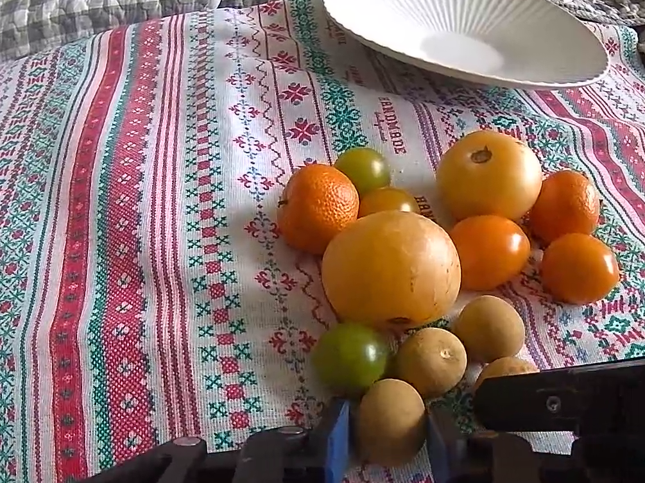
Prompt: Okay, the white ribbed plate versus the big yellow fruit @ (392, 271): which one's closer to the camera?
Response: The big yellow fruit

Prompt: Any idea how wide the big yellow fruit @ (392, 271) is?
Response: 0.050m

